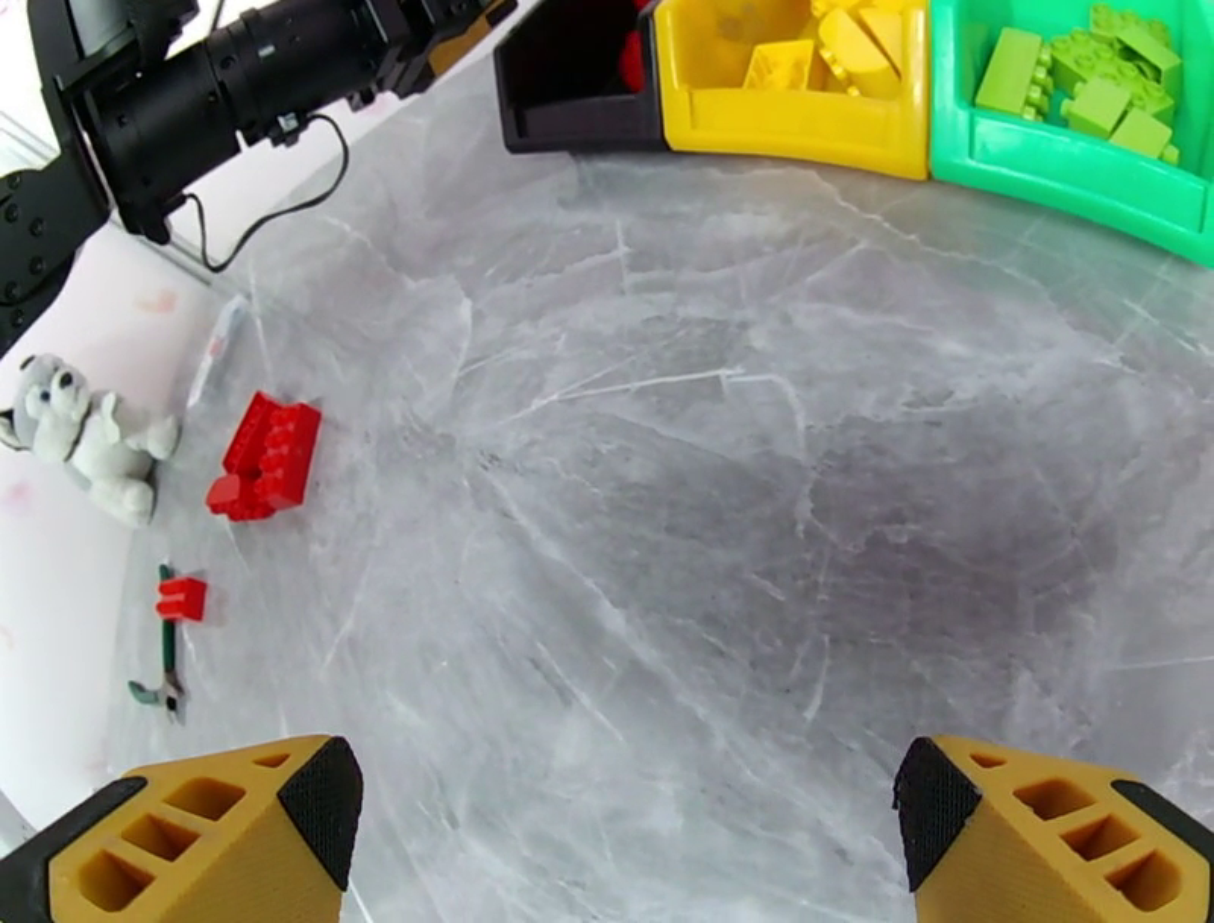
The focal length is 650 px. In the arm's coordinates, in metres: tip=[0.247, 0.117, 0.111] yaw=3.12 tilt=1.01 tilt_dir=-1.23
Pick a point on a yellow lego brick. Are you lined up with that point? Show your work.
Yellow lego brick: pixel (849, 49)
Spot straight below the gripper: (805, 756)
Offset right in the picture ≈ 0.075 m
Offset up in the picture ≈ 0.262 m
Picture right, in the arm's axes = (cos(yaw), sin(yaw)) = (cos(3.12), sin(3.12)) = (-1.000, 0.022)
Picture up, in the arm's axes = (-sin(yaw), cos(yaw)) = (-0.022, -1.000)
Move = offset right * picture right + offset up * picture up = 0.075 * (-1.000, 0.022) + 0.262 * (-0.022, -1.000) = (-0.081, -0.260) m
Goal = tip + move = (0.247, 0.117) + (-0.081, -0.260) = (0.166, -0.143) m
Length of the move = sqrt((-0.081)^2 + (-0.260)^2) = 0.272 m
Lined up (within 0.02 m)? 0.272 >= 0.02, so no
